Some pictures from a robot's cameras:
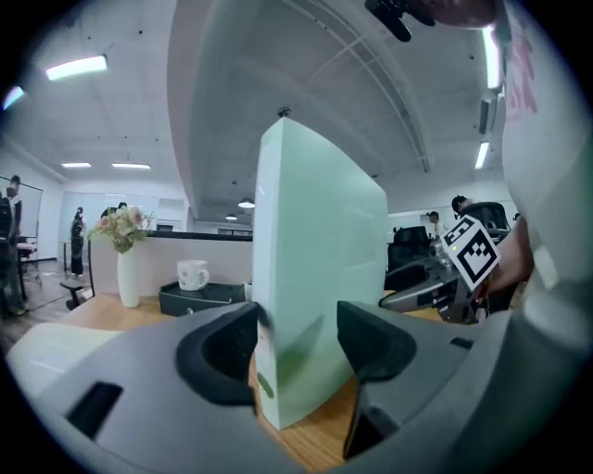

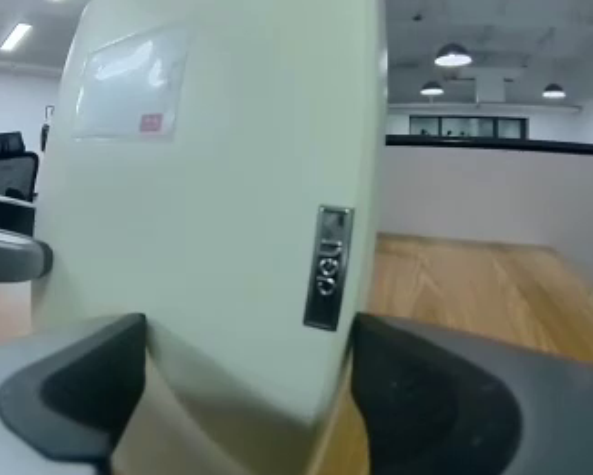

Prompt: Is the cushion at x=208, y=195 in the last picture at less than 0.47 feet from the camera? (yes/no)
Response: Yes.

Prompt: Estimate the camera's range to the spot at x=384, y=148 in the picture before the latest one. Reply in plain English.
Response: I'd say 9.5 feet.

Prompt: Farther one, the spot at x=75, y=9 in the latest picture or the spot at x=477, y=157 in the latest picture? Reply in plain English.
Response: The farther one is the spot at x=75, y=9 in the latest picture.

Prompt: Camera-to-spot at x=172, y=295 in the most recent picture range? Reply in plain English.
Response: Approximately 0.3 feet.

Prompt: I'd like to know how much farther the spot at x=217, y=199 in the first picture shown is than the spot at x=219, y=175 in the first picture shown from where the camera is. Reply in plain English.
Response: Approximately 3.5 feet.

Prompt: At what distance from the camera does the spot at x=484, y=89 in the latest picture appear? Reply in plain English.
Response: Its depth is about 15.7 feet.

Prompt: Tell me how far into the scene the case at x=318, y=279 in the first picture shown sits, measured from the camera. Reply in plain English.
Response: Approximately 0.3 feet.

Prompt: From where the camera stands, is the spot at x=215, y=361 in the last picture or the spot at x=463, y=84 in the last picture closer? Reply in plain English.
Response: Looks like the spot at x=215, y=361 in the last picture.

